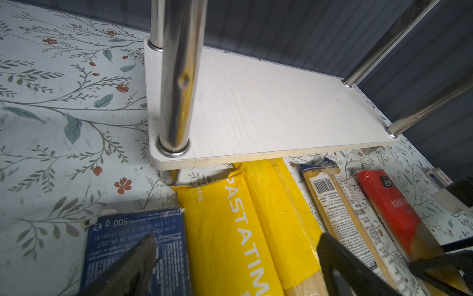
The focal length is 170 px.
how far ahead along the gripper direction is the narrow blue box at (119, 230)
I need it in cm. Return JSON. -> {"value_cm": 2.7}
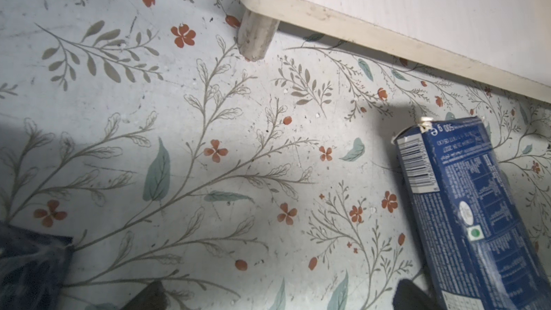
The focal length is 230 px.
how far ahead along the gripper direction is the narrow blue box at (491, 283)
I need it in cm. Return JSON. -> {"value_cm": 3.4}
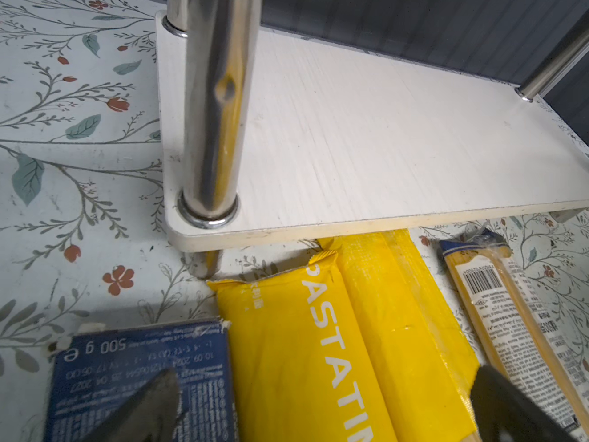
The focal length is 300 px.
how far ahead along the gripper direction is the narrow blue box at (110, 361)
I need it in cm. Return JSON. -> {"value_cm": 2.7}
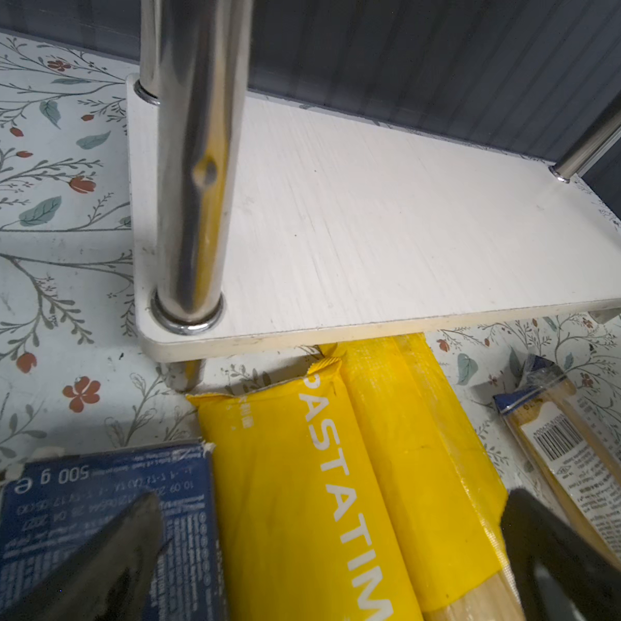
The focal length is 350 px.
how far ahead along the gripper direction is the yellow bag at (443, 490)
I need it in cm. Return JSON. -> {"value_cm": 6.7}
